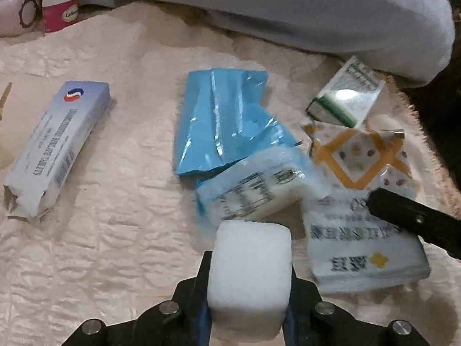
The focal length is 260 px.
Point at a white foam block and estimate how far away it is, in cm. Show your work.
Position in the image: (250, 269)
Edge pixels: (208, 277), (290, 285)
Size in the image = √((290 - 208)² + (285 - 277)²) = 82 px
Physical size ≈ 3.0 cm
Distance from the camera = focal length · physical size / size in the image = 260 · 3.0 / 82 = 9.5 cm
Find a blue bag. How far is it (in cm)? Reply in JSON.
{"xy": [224, 124], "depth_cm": 18.3}
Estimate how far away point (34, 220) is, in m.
0.127
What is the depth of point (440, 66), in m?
0.271
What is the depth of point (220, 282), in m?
0.088
